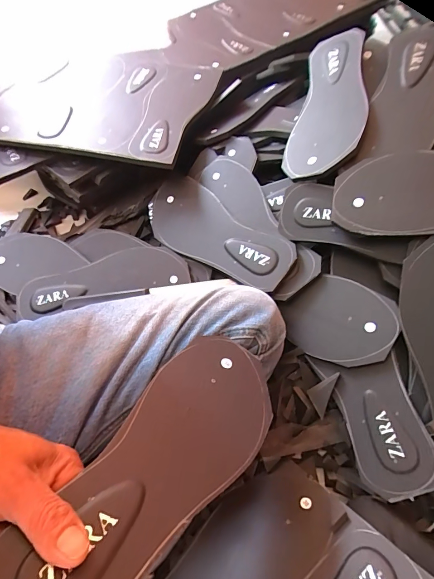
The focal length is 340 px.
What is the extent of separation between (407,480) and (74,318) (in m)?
0.380

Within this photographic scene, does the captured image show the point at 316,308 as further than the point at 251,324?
Yes

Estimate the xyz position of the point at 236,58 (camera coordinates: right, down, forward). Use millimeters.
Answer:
(37, -435, 637)

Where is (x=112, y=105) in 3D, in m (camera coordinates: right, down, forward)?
(-0.175, -0.308, 0.565)

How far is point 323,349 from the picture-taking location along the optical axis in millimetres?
403

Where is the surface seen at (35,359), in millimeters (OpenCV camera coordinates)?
(-185, 72, 343)

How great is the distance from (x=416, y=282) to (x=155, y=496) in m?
0.322

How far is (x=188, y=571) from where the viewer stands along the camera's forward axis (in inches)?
12.66

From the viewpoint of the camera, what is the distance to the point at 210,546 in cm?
33.6

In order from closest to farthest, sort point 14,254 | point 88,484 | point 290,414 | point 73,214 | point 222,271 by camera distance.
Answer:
point 88,484 < point 290,414 < point 222,271 < point 14,254 < point 73,214

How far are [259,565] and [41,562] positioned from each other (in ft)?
0.694

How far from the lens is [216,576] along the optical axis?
1.021 feet

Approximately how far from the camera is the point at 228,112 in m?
0.583

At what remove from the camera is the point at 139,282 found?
48.2 centimetres

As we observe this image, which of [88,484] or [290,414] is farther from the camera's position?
[290,414]

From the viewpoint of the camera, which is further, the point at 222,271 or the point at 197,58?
the point at 197,58

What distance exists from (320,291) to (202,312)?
0.161m

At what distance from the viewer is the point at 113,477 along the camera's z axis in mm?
229

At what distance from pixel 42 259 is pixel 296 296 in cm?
38.4

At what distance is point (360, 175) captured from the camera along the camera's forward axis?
0.395 metres

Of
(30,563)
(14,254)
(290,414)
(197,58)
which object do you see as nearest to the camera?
(30,563)

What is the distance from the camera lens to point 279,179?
502 millimetres

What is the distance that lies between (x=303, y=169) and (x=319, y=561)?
1.381ft
